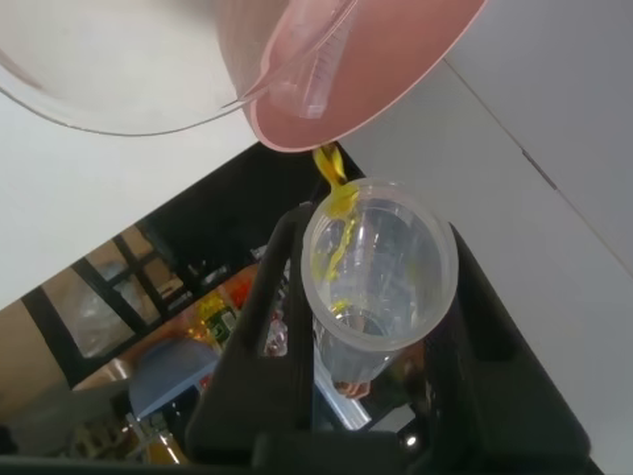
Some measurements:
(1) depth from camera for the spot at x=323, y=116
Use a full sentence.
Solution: The spot at x=323, y=116 sits 25.2 centimeters from the camera.
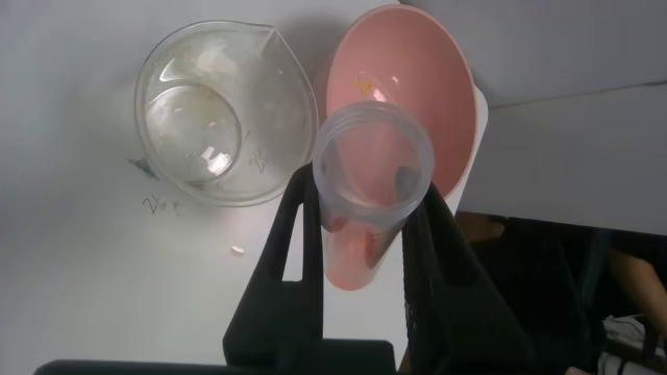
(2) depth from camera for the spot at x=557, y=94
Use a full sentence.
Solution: The spot at x=557, y=94 sits 36.5 centimeters from the camera.
